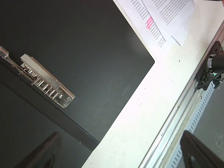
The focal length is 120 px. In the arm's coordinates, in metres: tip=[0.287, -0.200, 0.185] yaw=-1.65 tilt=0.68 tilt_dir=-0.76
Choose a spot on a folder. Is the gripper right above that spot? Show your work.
Folder: pixel (75, 27)
Spot straight below the gripper: (78, 100)
Offset right in the picture ≈ -0.009 m
Offset up in the picture ≈ 0.137 m
Picture right, in the arm's axes = (cos(yaw), sin(yaw)) = (cos(-1.65), sin(-1.65)) = (-0.079, -0.997)
Picture up, in the arm's axes = (-sin(yaw), cos(yaw)) = (0.997, -0.079)
Move = offset right × picture right + offset up × picture up = -0.009 × (-0.079, -0.997) + 0.137 × (0.997, -0.079) = (0.137, -0.002) m
New position = tip + move = (0.287, -0.200) + (0.137, -0.002) = (0.424, -0.202) m
Distance to move = √(0.137² + (-0.002)²) = 0.137 m
Lined up (within 0.02 m)? 0.137 ≥ 0.02, so no
